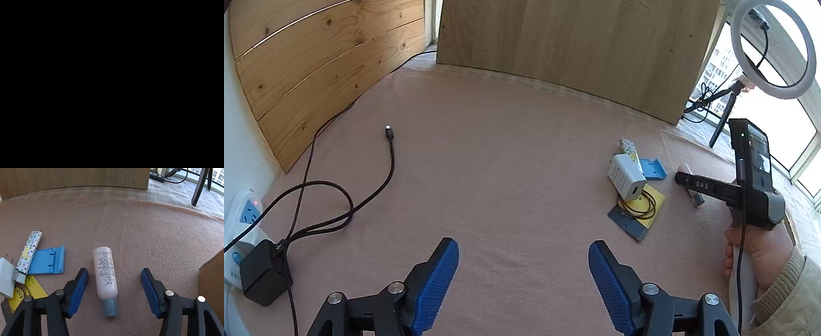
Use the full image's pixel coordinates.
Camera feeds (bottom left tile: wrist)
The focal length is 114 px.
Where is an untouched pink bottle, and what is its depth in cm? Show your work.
Location: (105, 273)
Endpoints: (95, 282), (116, 280)
Size in the image = √((116 − 95)² + (282 − 280)²) = 21 px
Real size ≈ 2.1 cm
Distance = focal length × real size / size in the image = 114 × 2.1 / 21 = 11.4 cm
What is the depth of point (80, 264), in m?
0.136
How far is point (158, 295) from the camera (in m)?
0.075
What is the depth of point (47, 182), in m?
0.242
